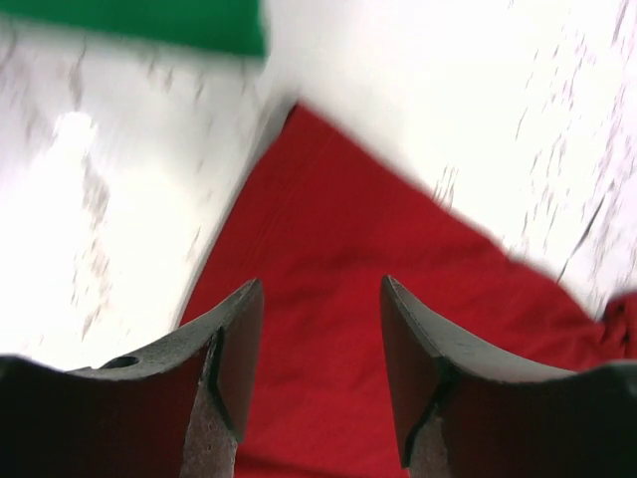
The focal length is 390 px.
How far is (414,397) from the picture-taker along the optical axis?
0.303 feet

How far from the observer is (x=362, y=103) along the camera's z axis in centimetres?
20.9

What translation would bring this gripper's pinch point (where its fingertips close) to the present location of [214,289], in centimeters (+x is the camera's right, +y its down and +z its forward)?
(-5.7, 0.8, 6.1)

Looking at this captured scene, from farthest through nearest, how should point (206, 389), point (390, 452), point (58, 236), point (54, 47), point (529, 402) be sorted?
point (390, 452) > point (58, 236) > point (54, 47) > point (206, 389) > point (529, 402)

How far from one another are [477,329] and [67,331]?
0.264 meters

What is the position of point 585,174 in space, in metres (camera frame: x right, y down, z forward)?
(0.198, -0.050, 0.292)

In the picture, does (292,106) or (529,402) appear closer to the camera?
(529,402)

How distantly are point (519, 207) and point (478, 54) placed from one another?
111 mm

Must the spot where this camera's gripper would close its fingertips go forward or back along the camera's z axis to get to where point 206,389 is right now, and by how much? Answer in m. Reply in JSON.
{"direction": "back", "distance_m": 0.072}

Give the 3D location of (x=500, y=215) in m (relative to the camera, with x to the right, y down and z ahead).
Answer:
(0.124, -0.017, 0.273)

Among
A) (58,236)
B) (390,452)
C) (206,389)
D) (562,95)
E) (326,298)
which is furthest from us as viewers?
(390,452)

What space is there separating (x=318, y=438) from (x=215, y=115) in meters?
0.223

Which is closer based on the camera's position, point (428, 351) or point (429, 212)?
point (428, 351)

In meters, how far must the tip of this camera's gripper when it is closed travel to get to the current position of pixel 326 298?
0.087

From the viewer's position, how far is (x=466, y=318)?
0.285 m

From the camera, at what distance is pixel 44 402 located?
38 mm

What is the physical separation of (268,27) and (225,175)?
72mm

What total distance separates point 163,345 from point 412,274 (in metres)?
0.192

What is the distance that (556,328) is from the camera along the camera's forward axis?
1.046 ft

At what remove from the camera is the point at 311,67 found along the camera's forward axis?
0.193m

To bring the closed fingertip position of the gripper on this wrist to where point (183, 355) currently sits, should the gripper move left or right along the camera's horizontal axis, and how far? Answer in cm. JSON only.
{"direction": "left", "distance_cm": 2.7}

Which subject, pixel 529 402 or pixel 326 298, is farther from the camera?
pixel 326 298

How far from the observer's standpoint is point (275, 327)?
0.758ft

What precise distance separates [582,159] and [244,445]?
312 mm

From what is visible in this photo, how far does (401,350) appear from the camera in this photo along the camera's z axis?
10.6cm

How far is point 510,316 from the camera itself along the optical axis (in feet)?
0.983

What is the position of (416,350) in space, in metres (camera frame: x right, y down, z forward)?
(0.021, 0.025, 0.089)
